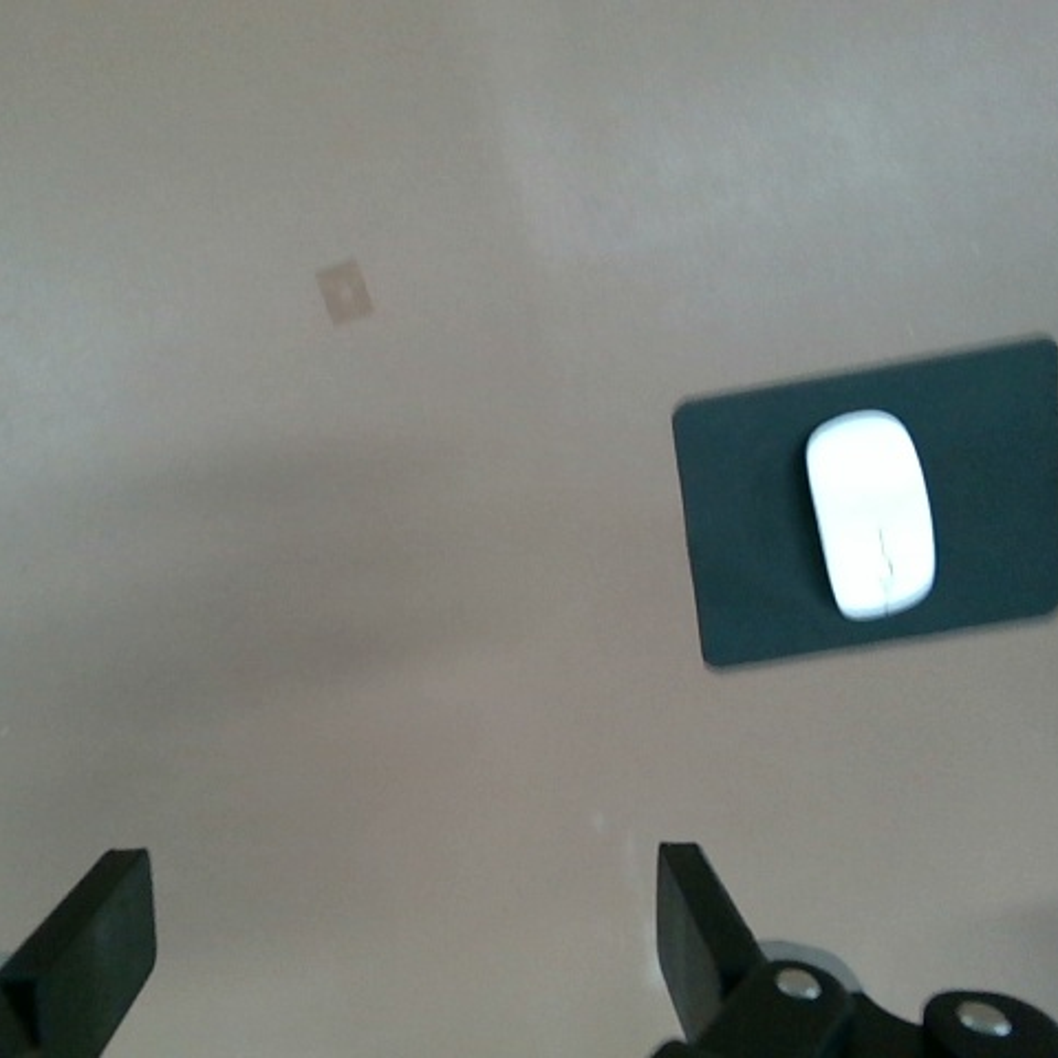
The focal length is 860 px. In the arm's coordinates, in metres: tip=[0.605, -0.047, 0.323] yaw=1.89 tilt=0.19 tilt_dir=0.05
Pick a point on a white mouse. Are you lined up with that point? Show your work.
White mouse: at (860, 457)
Going straight down, the gripper lands at: (473, 492)
Offset right in the picture ≈ 0.209 m
Offset up in the picture ≈ 0.020 m
Picture right, in the arm's axes = (cos(yaw), sin(yaw)) = (cos(1.89), sin(1.89)) = (-0.314, 0.949)
Picture up, in the arm's axes = (-sin(yaw), cos(yaw)) = (-0.949, -0.314)
Move = offset right × picture right + offset up × picture up = 0.209 × (-0.314, 0.949) + 0.020 × (-0.949, -0.314) = (-0.085, 0.192) m
Target = tip + move = (0.605, -0.047) + (-0.085, 0.192) = (0.520, 0.145) m
Distance to move = √((-0.085)² + 0.192²) = 0.210 m
Lined up (within 0.02 m)? 0.210 ≥ 0.02, so no
